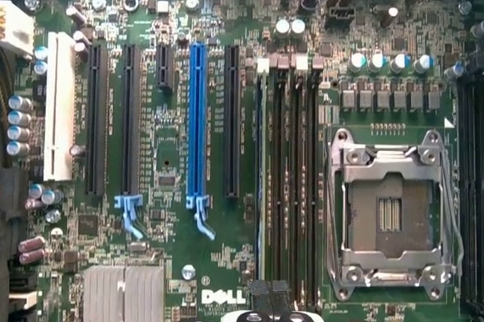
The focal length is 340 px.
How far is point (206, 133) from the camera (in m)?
0.204
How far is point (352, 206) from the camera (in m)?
0.201
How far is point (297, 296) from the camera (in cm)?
19.8
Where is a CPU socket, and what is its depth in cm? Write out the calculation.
Pixel: (389, 213)
Edge pixels: (389, 145), (389, 286)
Apparent size = 286 - 145 = 141 px
Real size ≈ 8.4 cm
Depth = focal length × real size / apparent size = 340 × 8.4 / 141 = 20.3 cm
